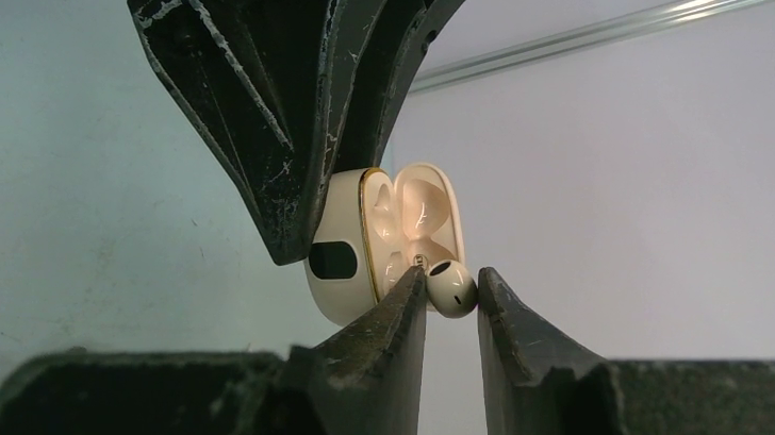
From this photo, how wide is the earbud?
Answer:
Roughly 15 millimeters
